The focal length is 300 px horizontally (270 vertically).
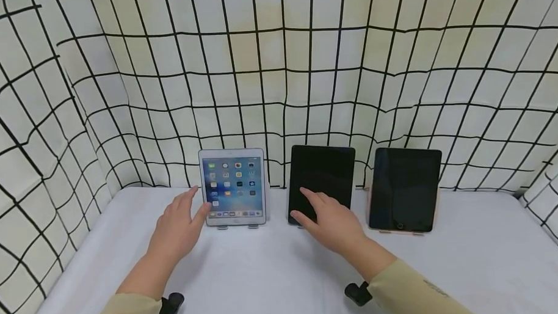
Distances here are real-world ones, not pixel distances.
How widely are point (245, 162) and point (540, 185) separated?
26.14 inches

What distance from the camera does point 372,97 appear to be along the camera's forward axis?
0.605 m

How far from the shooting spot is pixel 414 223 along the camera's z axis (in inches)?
25.92

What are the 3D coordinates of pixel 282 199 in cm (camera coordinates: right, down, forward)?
(0.8, 11.1, 72.7)

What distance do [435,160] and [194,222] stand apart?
493mm

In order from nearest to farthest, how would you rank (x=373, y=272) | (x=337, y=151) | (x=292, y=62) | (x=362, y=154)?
(x=373, y=272) < (x=292, y=62) < (x=337, y=151) < (x=362, y=154)

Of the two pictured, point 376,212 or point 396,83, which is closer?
point 396,83

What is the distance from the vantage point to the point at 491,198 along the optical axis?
2.431 feet

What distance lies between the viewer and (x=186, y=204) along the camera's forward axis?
554 mm

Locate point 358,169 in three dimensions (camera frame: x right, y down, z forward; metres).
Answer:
(0.194, 0.032, 0.731)

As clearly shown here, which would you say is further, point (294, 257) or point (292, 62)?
point (294, 257)

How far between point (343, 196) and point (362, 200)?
0.123m

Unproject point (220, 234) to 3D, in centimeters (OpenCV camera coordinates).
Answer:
(-12.7, 18.5, 66.3)

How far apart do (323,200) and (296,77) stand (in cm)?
27.2

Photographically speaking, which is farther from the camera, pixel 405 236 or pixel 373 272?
pixel 405 236

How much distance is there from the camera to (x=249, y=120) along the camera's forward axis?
66.0 centimetres

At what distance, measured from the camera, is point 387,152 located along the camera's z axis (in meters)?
0.626

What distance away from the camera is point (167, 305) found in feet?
1.612

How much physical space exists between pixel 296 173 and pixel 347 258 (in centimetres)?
21.2

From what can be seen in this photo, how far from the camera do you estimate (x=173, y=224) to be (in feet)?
1.713

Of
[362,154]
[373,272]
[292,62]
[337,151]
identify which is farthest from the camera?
[362,154]

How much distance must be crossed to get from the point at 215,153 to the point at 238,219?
177mm

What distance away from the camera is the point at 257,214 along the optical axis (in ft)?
2.194
